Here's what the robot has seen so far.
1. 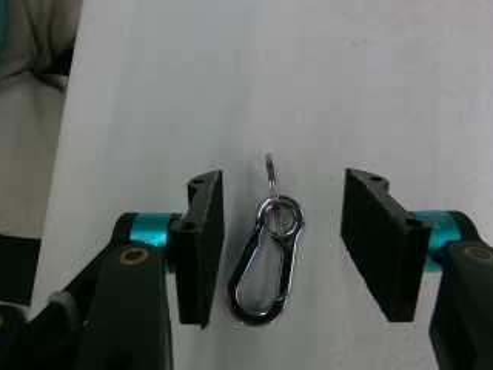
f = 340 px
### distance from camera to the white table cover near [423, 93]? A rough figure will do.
143 mm

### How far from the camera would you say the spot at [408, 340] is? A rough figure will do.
124 mm

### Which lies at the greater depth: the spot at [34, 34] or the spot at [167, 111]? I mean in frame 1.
the spot at [34, 34]

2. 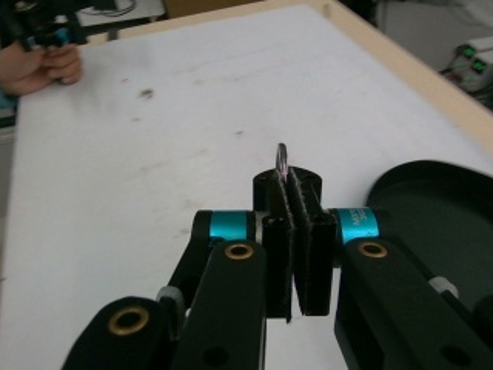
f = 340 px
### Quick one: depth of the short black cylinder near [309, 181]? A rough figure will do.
106 mm

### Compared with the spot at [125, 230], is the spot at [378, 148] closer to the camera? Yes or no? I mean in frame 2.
no

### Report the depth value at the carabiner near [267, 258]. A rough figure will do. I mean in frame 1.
131 mm

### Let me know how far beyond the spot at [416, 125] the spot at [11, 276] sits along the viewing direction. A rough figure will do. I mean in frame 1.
204 mm

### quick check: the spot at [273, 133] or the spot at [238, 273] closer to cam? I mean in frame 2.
the spot at [238, 273]

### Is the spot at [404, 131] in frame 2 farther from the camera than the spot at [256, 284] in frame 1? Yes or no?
yes

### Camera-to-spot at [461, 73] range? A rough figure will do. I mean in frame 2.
1534 mm

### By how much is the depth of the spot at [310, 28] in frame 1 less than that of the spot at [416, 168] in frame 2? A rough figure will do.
180 mm

